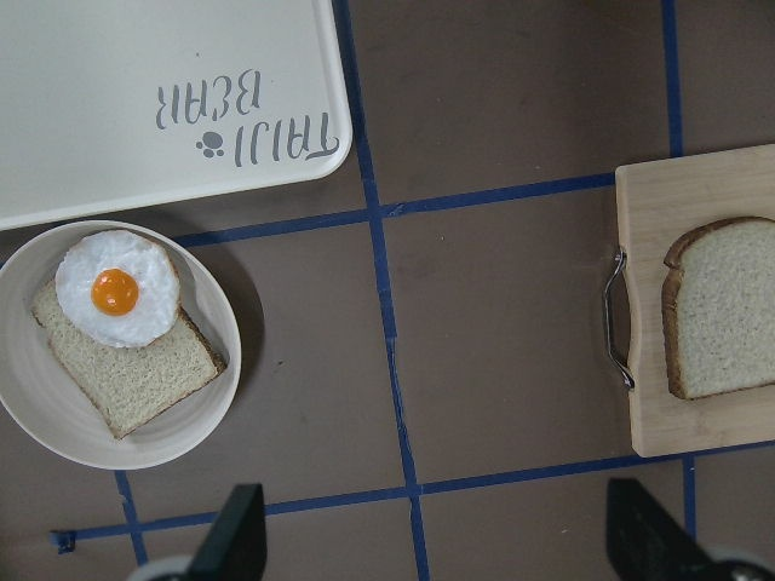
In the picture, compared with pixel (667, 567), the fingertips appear higher.
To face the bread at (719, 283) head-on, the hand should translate 0.237 meters right and 0.033 meters up.
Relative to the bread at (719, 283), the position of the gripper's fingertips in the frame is lower.
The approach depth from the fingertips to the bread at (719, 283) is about 0.272 meters.
